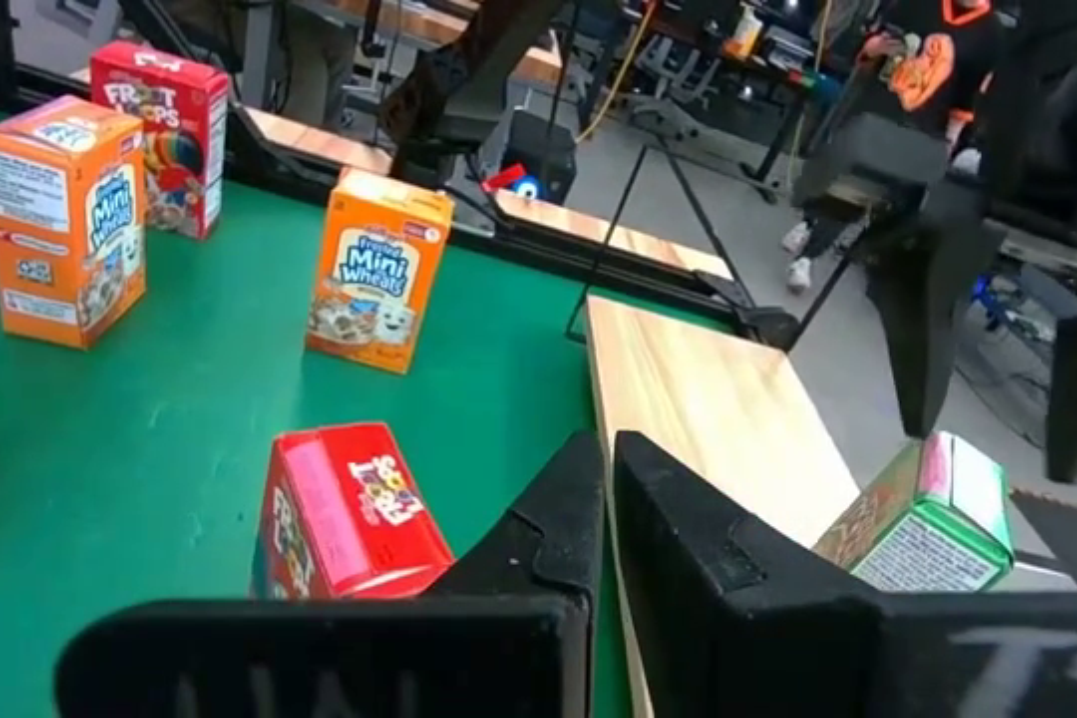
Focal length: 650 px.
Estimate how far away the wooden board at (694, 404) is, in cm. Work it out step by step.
True size ≈ 20.7 cm
Opposite edges: (590, 358), (850, 474)
Size in the image = √((850 − 590)² + (474 − 358)²) = 285 px
Distance = focal length × true size / size in the image = 650 × 20.7 / 285 = 47.2 cm
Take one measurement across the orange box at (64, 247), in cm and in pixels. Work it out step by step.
True size ≈ 13.2 cm
Opposite edges: (55, 101), (71, 346)
Size in the image = √((71 − 55)² + (346 − 101)²) = 246 px
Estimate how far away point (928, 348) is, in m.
0.229
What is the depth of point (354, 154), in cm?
71.1
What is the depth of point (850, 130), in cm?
21.5
